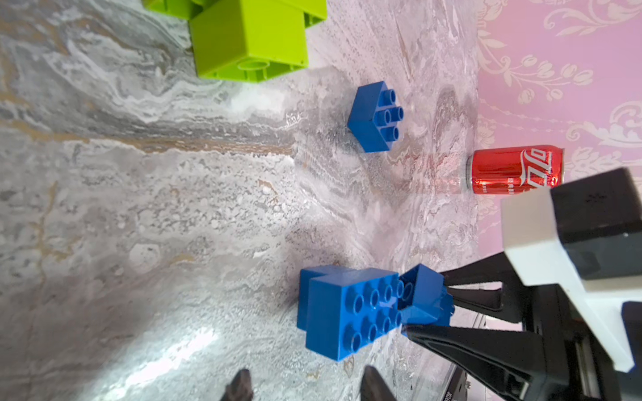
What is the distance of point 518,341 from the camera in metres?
0.174

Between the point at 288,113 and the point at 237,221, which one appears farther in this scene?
the point at 288,113

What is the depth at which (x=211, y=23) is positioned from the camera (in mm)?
106

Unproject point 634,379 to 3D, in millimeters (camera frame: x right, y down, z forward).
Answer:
(160, 86, 159)

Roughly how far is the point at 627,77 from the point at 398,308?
0.552 m

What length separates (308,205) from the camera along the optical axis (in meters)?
0.174

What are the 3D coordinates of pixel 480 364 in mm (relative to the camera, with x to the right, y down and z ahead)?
(105, 102, 200)

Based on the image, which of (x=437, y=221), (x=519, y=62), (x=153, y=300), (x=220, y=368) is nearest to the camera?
(x=153, y=300)

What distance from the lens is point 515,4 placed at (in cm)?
53.7

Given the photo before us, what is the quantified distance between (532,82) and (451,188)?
0.941ft

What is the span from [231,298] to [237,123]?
0.073 m

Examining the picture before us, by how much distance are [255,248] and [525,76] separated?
603 mm

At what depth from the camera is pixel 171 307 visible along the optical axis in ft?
0.361

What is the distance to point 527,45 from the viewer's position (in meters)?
0.538

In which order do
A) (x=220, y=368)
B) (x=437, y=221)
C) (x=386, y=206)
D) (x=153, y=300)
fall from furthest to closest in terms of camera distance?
1. (x=437, y=221)
2. (x=386, y=206)
3. (x=220, y=368)
4. (x=153, y=300)

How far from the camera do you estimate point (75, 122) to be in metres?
0.087

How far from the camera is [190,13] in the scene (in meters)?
0.113

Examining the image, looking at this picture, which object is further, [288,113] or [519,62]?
[519,62]

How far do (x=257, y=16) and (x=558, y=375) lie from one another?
20.8cm

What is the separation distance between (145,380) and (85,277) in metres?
0.042

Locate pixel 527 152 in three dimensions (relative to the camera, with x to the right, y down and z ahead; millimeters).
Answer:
(285, -62, 434)

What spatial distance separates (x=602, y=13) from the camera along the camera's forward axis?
0.482 meters

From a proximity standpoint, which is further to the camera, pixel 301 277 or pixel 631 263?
pixel 301 277
